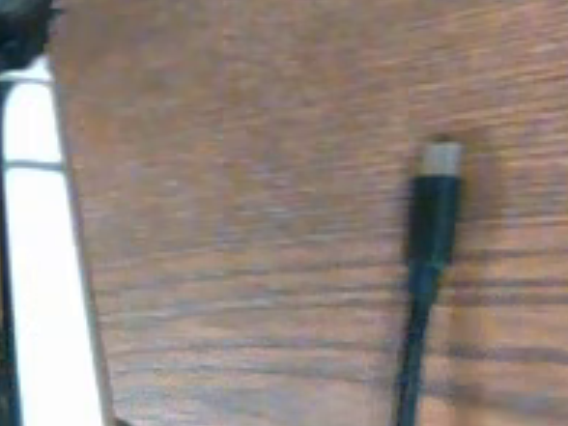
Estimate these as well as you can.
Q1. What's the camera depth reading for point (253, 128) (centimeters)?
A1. 23.9 cm.

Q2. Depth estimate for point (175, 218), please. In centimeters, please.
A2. 24.8 cm.

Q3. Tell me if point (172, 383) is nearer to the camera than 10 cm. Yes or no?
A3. No.

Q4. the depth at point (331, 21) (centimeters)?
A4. 23.0 cm.

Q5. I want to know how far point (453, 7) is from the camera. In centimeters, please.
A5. 21.6 cm.

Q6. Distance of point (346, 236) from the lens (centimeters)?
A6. 22.4 cm.

